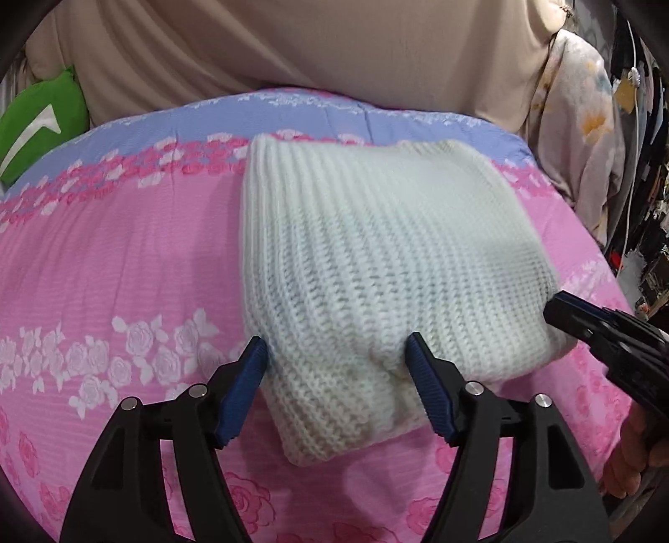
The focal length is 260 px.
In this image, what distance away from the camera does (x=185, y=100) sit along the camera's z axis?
430 millimetres

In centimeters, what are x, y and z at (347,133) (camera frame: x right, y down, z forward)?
(2.1, -21.8, 34.5)

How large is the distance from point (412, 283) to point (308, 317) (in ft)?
0.168

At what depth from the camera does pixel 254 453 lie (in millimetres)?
100

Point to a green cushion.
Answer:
(37, 121)

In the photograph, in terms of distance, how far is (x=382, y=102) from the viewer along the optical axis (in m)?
0.474

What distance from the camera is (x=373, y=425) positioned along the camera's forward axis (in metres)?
0.095

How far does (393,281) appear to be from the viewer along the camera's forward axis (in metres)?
0.117

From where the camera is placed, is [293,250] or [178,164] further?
[178,164]

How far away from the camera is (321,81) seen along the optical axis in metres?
0.433

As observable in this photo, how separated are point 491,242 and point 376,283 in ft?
0.305

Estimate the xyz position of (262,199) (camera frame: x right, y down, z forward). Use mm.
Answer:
(-43, -47, 148)

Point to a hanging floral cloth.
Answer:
[586, 125]

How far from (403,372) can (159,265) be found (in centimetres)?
17.0

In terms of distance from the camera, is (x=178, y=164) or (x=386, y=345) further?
(x=178, y=164)

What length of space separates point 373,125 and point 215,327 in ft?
1.287

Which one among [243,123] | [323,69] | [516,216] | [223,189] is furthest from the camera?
[323,69]

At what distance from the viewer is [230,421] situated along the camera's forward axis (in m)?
0.066

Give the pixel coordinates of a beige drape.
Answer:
(292,49)

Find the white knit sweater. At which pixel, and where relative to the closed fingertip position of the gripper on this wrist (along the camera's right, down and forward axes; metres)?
[376,259], offset (0.021, -0.043, -0.008)

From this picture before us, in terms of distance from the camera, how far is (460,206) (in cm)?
16.4
